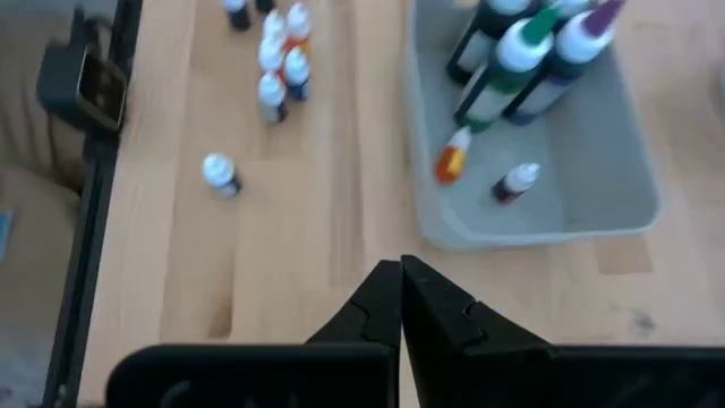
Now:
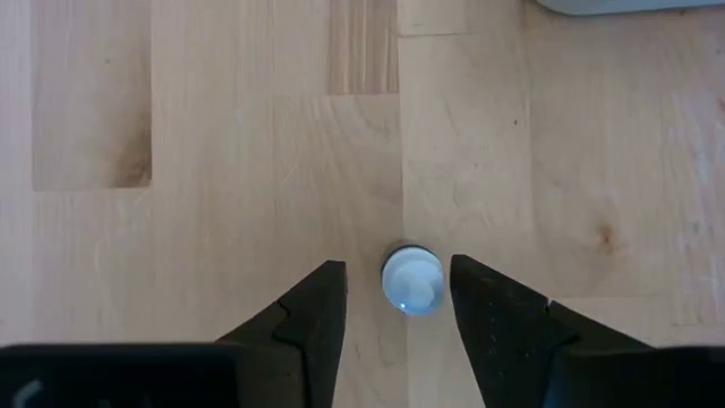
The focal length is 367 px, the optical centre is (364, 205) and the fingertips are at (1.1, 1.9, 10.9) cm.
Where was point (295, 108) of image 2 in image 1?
[314, 296]
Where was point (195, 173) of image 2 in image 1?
[256, 330]
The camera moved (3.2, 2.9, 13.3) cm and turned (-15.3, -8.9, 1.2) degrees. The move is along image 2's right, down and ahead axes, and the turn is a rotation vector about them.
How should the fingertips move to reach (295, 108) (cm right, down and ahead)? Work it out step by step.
Same point in image 1: (314, 296)
Lens distortion: small
Without the rotation = (314, 296) rotated by (15.3, 8.9, -1.2) degrees = (373, 196)
Parallax in y = 196 - 108 = 88 px
Pixels from centre = 196 - 205 = -9 px
Depth = (focal length * move down - pixels from centre * move ahead) / parallax = (367 * 2.9 - (-9) * 13.3) / 88 = (1064.3 - (-119.7)) / 88 = 1184 / 88 = 13.5 cm
Right of the camera = (x - centre x) * depth / focal length = (295 - 364) * 13.5 / 367 = -2.5 cm
Down from the camera = (y - centre y) * depth / focal length = (108 - 205) * 13.5 / 367 = -3.6 cm
From the fingertips = (right, down, depth) - fingertips = (-2.5, -3.6, 13.5) - (1.1, 1.9, 10.9) = (-3.6, -5.5, 2.6) cm
Between the fingers? no
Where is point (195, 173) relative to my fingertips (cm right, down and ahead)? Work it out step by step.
Same point in image 1: (256, 330)
Lens distortion: small
Without the rotation = (256, 330) rotated by (15.3, 8.9, -1.2) degrees = (321, 227)
Parallax in x = 321 - 195 = 126 px
Pixels from centre = 321 - 364 = -43 px
Depth = (focal length * move right - pixels from centre * move ahead) / parallax = (367 * 3.2 - (-43) * 13.3) / 126 = (1174.4 - (-571.9)) / 126 = 1746.3 / 126 = 13.9 cm
Right of the camera = (x - centre x) * depth / focal length = (195 - 364) * 13.9 / 367 = -6.4 cm
Down from the camera = (y - centre y) * depth / focal length = (173 - 205) * 13.9 / 367 = -1.2 cm
From the fingertips = (right, down, depth) - fingertips = (-6.4, -1.2, 13.9) - (1.1, 1.9, 10.9) = (-7.5, -3.1, 3.0) cm
Between the fingers? no
